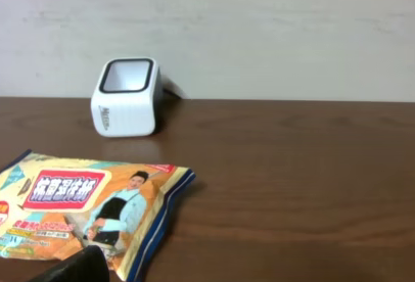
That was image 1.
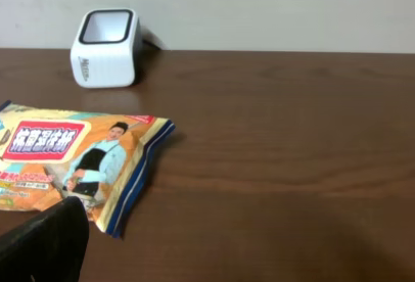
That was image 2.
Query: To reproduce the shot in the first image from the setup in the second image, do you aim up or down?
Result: up
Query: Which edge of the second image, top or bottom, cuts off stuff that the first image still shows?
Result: top
